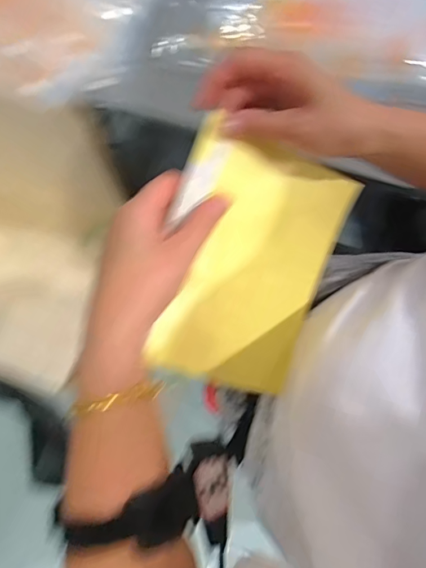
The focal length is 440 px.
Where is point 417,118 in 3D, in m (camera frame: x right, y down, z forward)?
(0.161, -0.130, 0.324)

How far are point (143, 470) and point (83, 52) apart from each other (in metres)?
0.51

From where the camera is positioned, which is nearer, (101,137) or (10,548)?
(101,137)

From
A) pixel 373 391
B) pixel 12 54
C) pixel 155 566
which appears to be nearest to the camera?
pixel 373 391

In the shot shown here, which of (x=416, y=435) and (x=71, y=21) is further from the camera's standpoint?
(x=71, y=21)

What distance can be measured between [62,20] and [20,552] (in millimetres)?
1069

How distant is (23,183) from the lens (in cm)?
86.4

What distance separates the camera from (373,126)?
316 mm

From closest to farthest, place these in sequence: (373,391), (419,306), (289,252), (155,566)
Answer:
(373,391) → (419,306) → (155,566) → (289,252)

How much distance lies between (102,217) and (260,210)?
2.099ft

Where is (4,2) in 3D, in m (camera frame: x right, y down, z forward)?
(-0.268, -0.363, 0.553)

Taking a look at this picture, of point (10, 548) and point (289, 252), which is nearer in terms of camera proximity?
point (289, 252)

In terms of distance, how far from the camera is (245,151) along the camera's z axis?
0.33m

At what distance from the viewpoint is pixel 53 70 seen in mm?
564

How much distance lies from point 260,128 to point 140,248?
12.5 cm

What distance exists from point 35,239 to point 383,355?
0.82 m

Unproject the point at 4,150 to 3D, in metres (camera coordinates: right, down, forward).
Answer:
(-0.381, -0.246, 0.811)

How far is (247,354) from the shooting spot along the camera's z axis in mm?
379

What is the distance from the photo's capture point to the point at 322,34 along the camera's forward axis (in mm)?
560

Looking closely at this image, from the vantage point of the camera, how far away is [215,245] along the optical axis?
0.33m

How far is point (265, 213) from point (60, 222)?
669 millimetres

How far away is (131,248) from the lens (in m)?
0.30

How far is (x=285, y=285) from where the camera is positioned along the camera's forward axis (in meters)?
0.38
